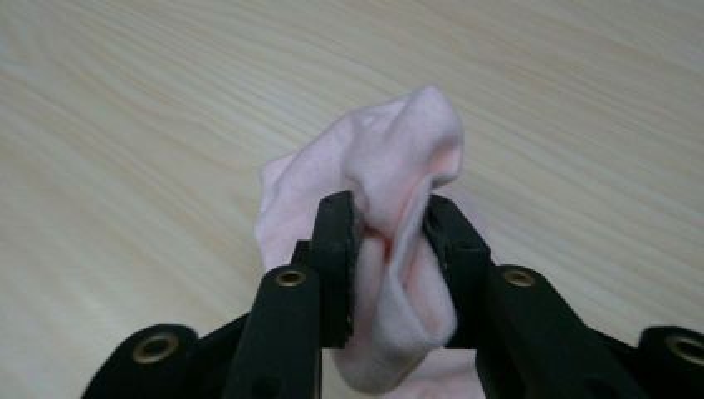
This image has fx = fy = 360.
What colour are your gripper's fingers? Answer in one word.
Black

Tell me how far into the scene the point at x=578, y=73 sits, measured from the camera. Answer in cm.
23.7 centimetres

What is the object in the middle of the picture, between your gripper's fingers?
A piece of soft, crumpled fabric

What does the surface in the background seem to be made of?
It seems to be made of light wood or a wood-grain laminate.

